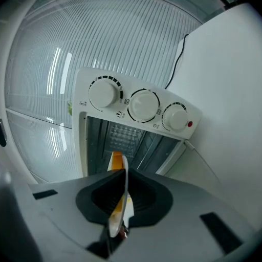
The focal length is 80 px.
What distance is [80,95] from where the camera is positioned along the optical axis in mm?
102

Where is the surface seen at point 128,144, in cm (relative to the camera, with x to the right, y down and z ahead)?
(-1.7, 8.4, 47.0)

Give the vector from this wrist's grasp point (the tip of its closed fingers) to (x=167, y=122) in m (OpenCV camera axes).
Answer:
(0.077, -0.068, 0.023)

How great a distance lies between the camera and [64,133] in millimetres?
433

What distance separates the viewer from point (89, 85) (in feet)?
0.319

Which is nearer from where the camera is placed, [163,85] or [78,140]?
[78,140]

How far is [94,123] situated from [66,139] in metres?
0.473

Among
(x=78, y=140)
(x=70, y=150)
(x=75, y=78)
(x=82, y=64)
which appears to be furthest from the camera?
(x=70, y=150)

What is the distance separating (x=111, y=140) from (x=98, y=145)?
0.217m

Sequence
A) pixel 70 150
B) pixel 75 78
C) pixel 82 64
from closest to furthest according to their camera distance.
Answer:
pixel 75 78, pixel 82 64, pixel 70 150

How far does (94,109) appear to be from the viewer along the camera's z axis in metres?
0.115

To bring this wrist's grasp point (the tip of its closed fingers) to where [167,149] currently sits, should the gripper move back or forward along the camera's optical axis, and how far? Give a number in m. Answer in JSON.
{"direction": "forward", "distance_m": 0.108}

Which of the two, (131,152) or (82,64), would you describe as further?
(131,152)

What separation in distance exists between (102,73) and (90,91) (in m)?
0.033

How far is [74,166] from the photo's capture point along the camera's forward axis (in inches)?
22.23

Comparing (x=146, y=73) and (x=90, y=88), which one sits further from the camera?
(x=146, y=73)

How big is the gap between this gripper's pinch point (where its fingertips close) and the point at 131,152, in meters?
0.403

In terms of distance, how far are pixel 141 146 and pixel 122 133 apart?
0.127 m

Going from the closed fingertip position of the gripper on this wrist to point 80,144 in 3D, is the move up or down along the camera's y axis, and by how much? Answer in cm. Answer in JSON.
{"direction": "up", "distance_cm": 2.4}

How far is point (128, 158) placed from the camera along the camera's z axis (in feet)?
1.632

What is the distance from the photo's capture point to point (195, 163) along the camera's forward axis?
0.123m

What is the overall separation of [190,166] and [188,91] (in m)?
0.223

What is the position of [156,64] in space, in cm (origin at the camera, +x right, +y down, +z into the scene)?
(13.7, -34.4, 32.2)

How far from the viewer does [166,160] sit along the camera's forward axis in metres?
0.201

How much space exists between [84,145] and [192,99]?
31.8 centimetres

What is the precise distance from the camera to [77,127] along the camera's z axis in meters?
0.127

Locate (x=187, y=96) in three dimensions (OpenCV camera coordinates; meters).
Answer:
(0.185, -0.112, 0.211)
